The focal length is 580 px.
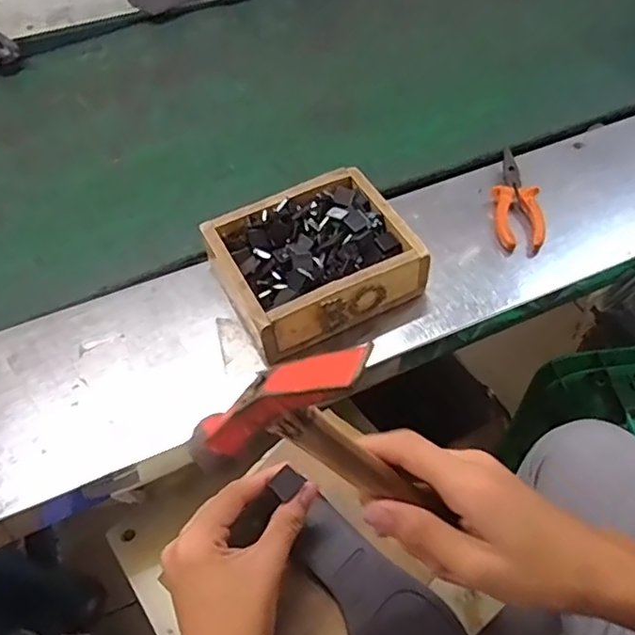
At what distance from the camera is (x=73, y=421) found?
0.52 metres

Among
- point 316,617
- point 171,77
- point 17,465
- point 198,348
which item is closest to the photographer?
point 316,617

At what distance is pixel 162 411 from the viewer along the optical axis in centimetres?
52.7

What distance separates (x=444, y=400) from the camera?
1.15m

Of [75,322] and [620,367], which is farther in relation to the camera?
[620,367]

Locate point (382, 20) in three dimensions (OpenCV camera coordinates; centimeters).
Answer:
(10.7, -48.7, 94.6)

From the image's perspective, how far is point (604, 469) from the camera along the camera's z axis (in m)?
0.56

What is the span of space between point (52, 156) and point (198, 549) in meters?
0.62

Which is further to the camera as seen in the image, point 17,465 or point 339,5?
point 339,5

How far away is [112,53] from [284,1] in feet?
1.08

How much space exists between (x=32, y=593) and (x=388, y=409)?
725mm

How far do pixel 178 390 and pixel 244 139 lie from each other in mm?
376

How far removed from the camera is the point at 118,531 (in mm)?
575

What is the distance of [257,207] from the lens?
590mm

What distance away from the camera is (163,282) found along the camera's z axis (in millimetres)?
621

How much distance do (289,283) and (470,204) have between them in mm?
250

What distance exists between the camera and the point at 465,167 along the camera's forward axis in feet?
2.37

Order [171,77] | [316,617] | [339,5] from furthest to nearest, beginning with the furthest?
[339,5]
[171,77]
[316,617]

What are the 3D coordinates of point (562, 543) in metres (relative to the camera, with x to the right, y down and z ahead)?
(0.124, 0.114, 0.288)

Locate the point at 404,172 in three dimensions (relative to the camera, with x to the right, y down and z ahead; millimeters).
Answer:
(113, -189, 751)

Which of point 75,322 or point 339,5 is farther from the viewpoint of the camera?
point 339,5

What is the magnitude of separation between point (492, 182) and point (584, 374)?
0.29m

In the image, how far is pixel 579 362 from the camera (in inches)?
30.84
